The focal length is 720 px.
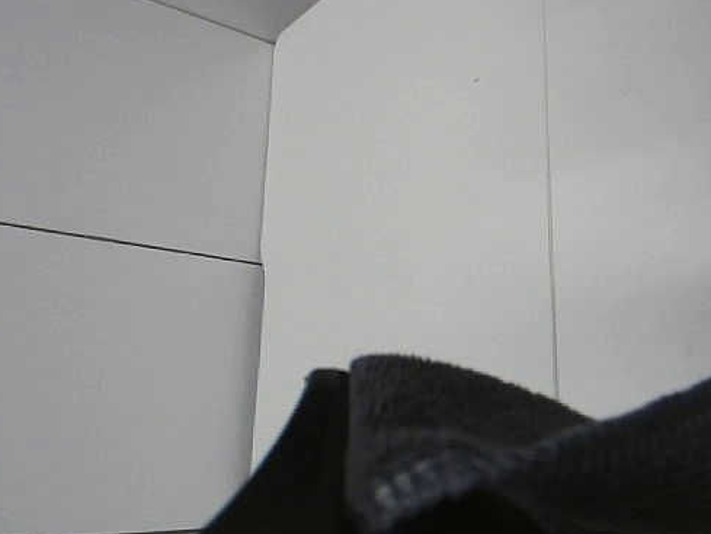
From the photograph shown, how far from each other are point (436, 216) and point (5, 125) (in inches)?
22.53

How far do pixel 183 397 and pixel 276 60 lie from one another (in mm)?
558

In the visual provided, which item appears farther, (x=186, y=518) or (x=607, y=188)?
(x=186, y=518)

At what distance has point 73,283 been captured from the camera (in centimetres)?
94.3

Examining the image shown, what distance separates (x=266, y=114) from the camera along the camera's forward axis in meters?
1.159

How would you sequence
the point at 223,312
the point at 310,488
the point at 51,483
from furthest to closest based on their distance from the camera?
the point at 223,312
the point at 51,483
the point at 310,488

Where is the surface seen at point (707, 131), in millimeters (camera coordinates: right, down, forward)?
(276, -107, 566)

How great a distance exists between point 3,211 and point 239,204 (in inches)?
13.02

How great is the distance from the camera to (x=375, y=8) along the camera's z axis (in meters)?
0.957

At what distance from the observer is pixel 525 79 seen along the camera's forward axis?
0.721 m

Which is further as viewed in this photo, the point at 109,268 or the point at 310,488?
the point at 109,268

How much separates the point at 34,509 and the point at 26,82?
543mm

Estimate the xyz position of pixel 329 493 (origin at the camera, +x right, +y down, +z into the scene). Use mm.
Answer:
(-3, 25, 81)

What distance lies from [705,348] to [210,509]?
0.713 m

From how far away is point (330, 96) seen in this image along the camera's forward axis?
40.14 inches

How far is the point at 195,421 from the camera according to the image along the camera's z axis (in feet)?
3.338

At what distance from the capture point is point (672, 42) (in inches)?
23.57

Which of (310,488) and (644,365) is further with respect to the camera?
(644,365)

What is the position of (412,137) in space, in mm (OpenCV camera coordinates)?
(68, -155, 854)

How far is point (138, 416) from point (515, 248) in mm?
563

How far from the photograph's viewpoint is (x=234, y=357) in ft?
3.493

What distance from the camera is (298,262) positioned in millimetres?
1025

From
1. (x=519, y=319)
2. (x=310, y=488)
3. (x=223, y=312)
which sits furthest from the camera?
(x=223, y=312)
